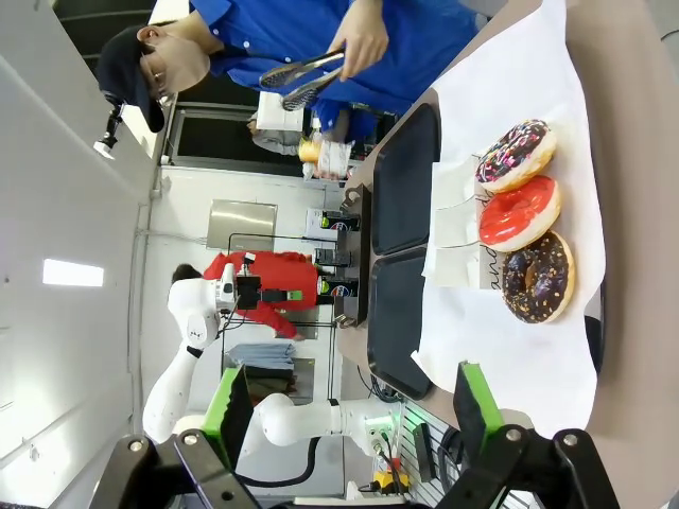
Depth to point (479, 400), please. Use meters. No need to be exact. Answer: 0.11 m.
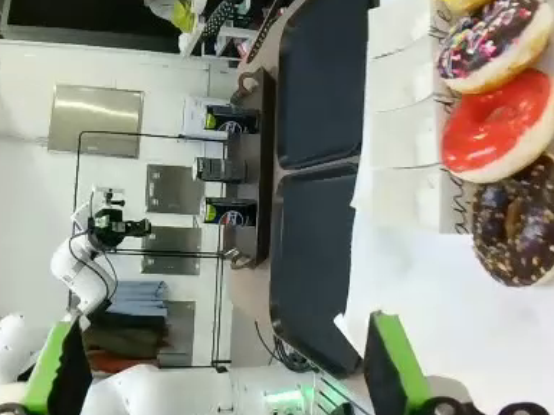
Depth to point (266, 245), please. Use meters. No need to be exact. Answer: 0.94 m.
